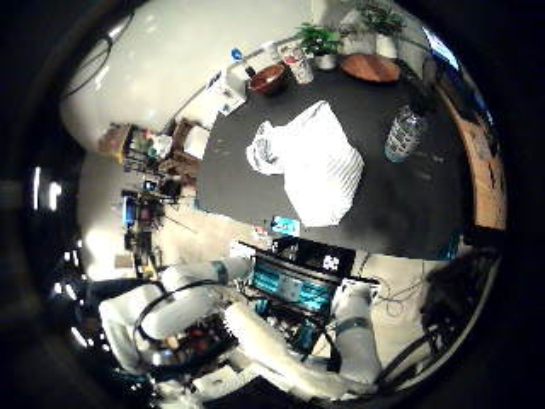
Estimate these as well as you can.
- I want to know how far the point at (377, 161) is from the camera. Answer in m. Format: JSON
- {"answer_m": 0.271}
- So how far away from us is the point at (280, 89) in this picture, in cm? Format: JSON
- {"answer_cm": 48.0}
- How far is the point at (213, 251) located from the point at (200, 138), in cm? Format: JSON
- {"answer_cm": 149.8}
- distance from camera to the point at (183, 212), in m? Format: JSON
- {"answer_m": 2.414}
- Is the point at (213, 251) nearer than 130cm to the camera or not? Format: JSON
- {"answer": false}
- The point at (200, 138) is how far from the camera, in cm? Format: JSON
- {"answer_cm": 102.0}
